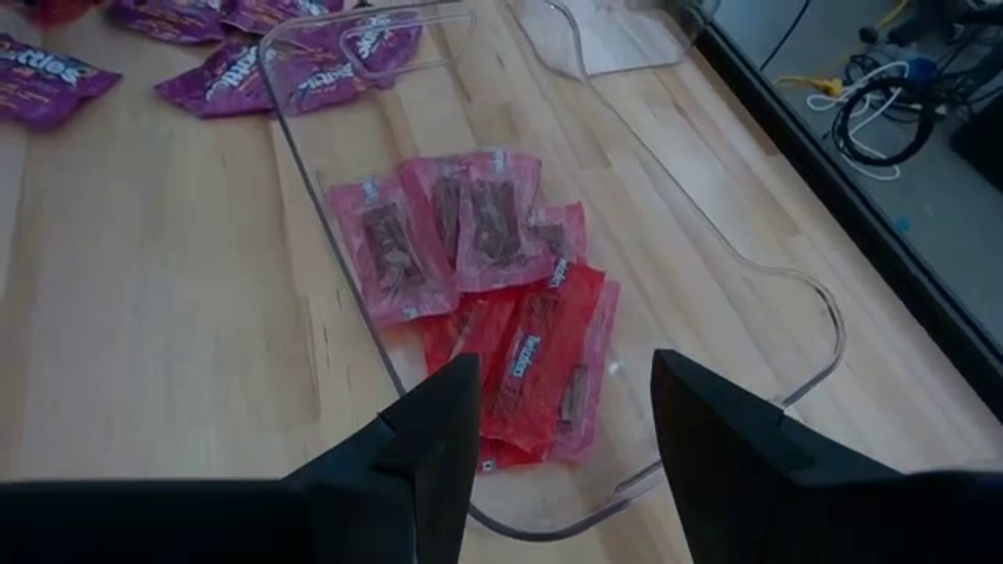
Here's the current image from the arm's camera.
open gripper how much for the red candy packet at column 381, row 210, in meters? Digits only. 0.049
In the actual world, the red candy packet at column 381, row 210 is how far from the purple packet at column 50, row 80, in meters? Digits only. 0.230
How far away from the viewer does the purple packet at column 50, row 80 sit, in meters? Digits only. 0.323
